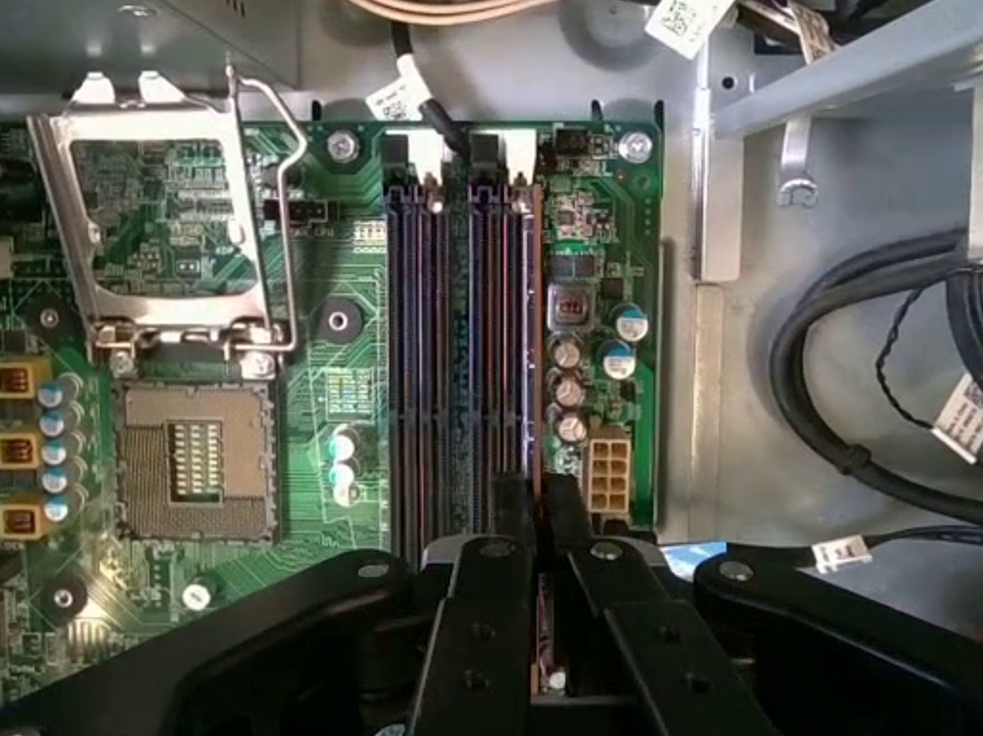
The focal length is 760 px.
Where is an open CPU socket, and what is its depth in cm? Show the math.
Location: (194, 453)
Endpoints: (117, 461), (273, 461)
Span in the image = 273 - 117 = 156 px
Physical span ≈ 4.0 cm
Depth = focal length · physical span / span in the image = 760 · 4.0 / 156 = 19.5 cm
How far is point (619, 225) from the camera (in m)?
0.188
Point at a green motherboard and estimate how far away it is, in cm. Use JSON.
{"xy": [328, 399], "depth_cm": 19.3}
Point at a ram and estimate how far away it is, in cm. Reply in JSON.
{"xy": [531, 340], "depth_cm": 18.1}
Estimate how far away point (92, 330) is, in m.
0.188
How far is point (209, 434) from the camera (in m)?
0.194
